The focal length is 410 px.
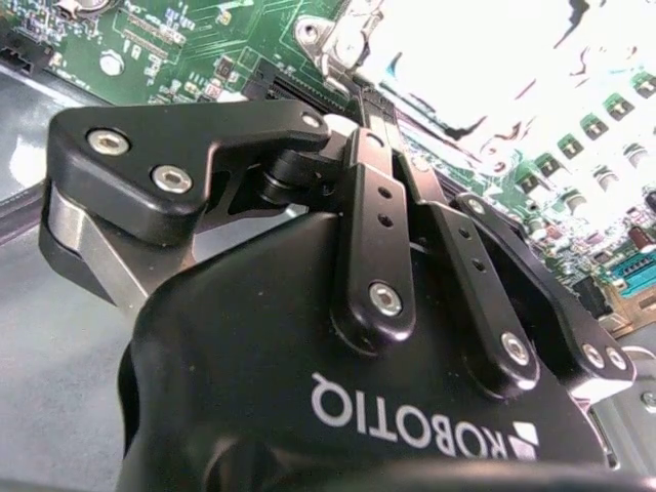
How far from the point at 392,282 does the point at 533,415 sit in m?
0.032

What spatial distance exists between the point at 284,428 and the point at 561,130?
6.34 inches

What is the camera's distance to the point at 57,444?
0.084m

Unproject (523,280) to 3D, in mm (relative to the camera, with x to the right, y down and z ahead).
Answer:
(46, 8, 96)

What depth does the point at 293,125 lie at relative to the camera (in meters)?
0.098

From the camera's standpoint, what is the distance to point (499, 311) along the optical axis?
76 mm

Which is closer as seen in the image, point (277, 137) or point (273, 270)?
point (273, 270)

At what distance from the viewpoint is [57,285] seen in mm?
103

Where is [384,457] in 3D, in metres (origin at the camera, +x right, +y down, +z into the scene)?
(0.007, 0.027, 0.051)

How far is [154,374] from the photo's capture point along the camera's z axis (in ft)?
0.165

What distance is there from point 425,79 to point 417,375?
108mm

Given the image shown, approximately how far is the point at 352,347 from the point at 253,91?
0.322 ft

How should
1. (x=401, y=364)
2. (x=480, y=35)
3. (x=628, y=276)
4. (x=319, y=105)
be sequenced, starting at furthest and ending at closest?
(x=628, y=276) → (x=319, y=105) → (x=480, y=35) → (x=401, y=364)

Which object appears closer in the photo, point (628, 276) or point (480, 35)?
point (480, 35)

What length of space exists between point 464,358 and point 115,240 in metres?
0.064

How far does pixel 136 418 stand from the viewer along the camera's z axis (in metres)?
0.050

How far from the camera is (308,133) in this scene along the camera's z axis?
0.099m

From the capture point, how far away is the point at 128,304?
0.229 feet

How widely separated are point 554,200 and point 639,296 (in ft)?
0.266

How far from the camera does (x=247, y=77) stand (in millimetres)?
144

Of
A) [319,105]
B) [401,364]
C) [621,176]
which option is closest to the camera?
[401,364]

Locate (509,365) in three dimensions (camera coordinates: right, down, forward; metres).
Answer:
(0.030, 0.020, 0.066)
